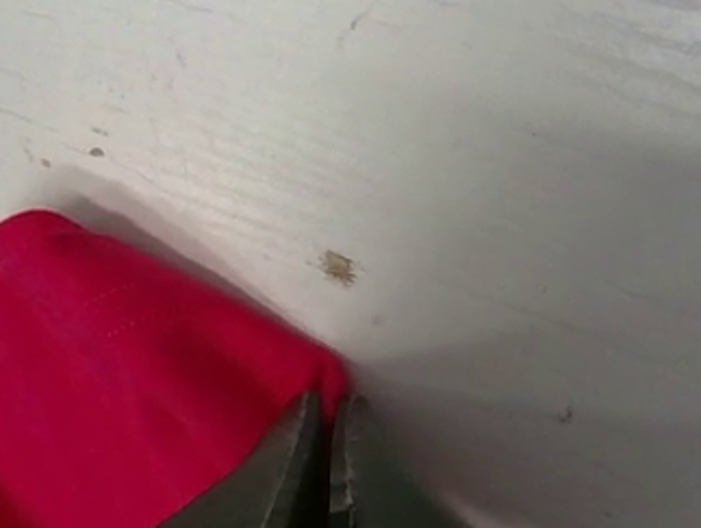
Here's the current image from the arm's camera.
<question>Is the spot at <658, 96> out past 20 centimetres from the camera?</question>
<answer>no</answer>
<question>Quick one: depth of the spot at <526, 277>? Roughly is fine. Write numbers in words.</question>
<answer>thirteen centimetres</answer>
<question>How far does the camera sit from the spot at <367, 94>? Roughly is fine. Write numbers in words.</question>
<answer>thirteen centimetres</answer>
